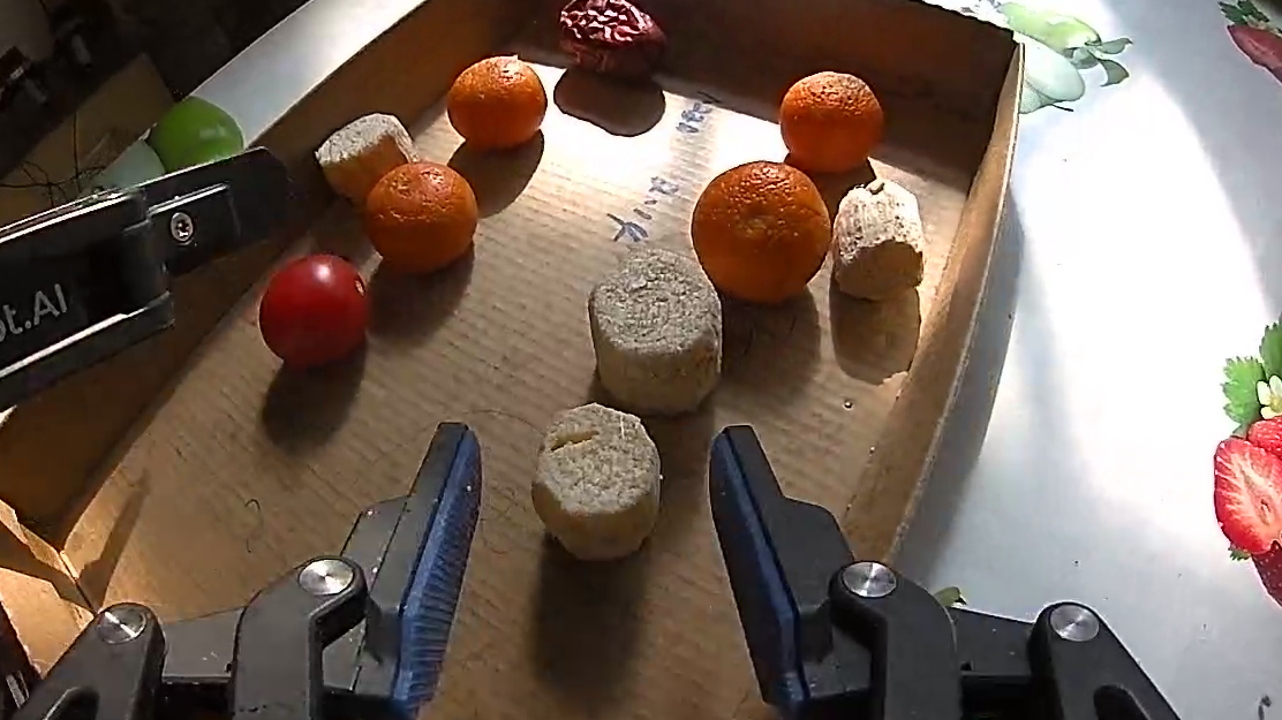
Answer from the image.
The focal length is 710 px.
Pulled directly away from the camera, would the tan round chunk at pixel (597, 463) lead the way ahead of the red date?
No.
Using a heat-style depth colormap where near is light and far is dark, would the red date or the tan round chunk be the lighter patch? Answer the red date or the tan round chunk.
The tan round chunk.
